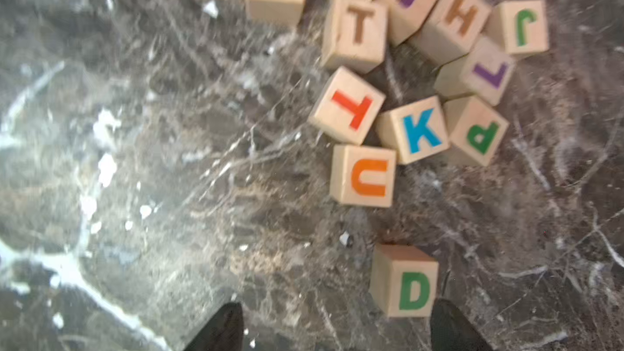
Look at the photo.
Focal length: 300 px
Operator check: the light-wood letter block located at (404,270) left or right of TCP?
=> Right.
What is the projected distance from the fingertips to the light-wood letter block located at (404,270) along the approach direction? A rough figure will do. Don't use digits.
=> Six centimetres.
